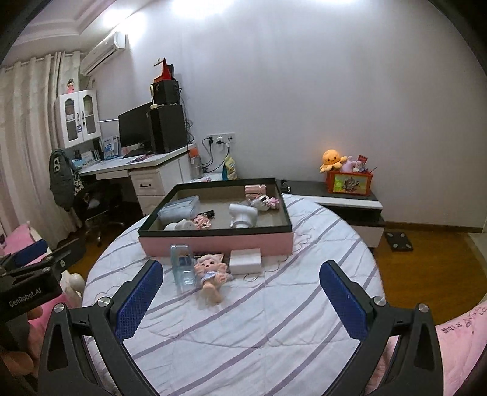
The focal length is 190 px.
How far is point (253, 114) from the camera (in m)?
1.31
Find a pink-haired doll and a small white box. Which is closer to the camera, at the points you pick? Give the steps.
Pink-haired doll: at (211, 274), depth ≈ 25.3 cm
Small white box: at (246, 260), depth ≈ 28.6 cm
Depths: 25.3 < 28.6
Answer: pink-haired doll
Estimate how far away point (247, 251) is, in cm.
30.4
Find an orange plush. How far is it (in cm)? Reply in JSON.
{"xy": [333, 160], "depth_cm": 113.6}
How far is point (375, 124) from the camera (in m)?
1.05
